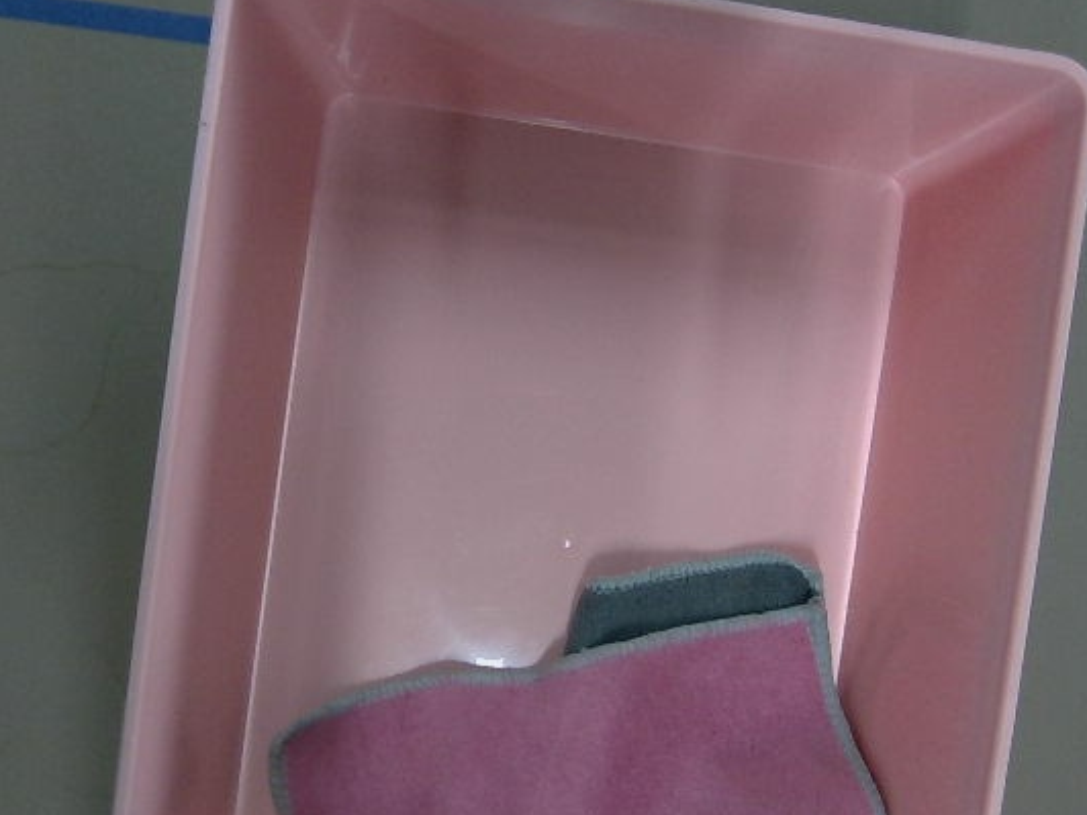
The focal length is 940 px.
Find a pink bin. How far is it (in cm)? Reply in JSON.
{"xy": [583, 278], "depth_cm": 35.8}
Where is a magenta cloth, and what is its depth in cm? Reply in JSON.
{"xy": [665, 777], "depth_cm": 33.6}
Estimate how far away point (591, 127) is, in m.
0.355
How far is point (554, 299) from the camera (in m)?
0.358
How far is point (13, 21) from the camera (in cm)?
34.4
